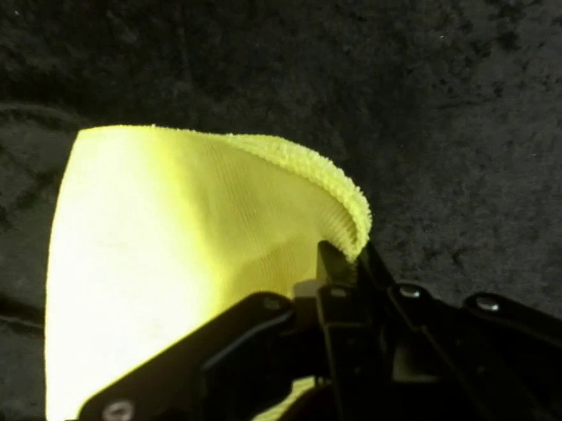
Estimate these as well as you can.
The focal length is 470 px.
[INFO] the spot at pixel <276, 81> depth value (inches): 11.3
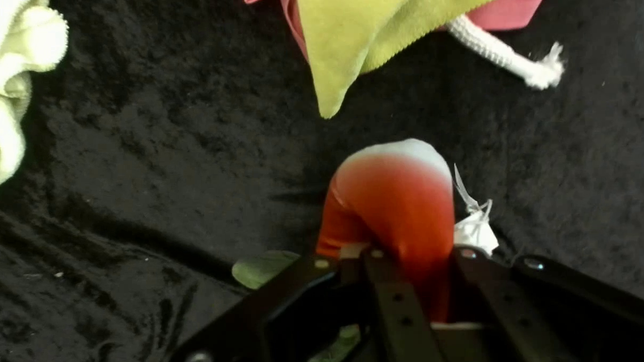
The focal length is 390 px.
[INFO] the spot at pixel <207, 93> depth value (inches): 11.4
